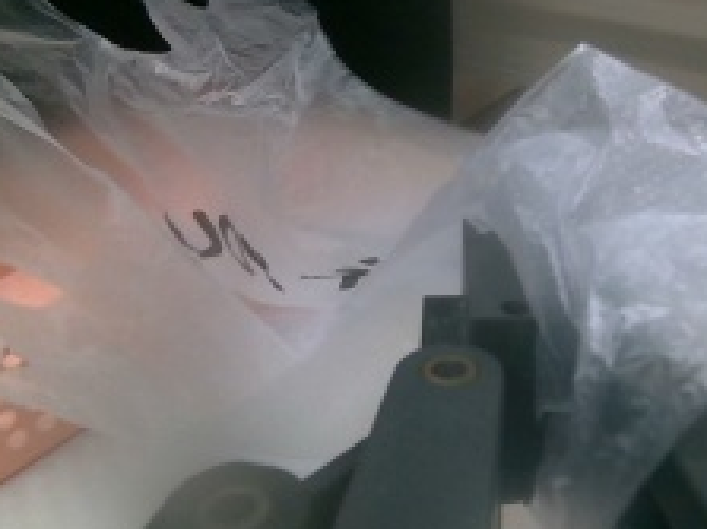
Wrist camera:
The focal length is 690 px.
<question>camera to the point at <45, 83> distance pls
Reply in plain English.</question>
<answer>Approximately 25 centimetres.</answer>
<question>Can you tell how far the point at <632, 14> is from the camera? Reply in plain English.</question>
<answer>Roughly 143 centimetres from the viewpoint.</answer>
<question>Along the viewing direction, how far away is the point at <420, 61>? Reply in plain English.</question>
<answer>155 centimetres from the camera.</answer>
<question>Depth to the point at <68, 61>, please. Reply in plain English.</question>
<answer>Maybe 25 centimetres.</answer>
<question>So is the point at <480, 68> further from the camera than 500 centimetres, would you say?</question>
<answer>No</answer>
